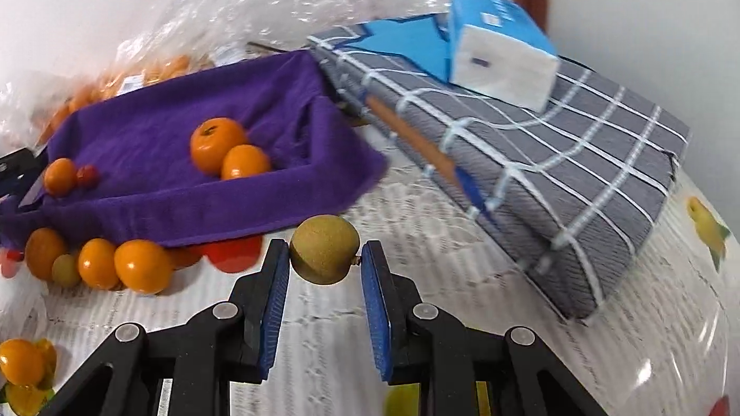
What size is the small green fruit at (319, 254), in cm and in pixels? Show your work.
True size ~ 2.7 cm
Edges: (307, 280), (337, 216)
Size in pixels = sqrt((337 - 307)**2 + (280 - 216)**2) = 71 px
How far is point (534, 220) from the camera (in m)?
0.125
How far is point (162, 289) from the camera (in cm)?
16.0
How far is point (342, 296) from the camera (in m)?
0.153
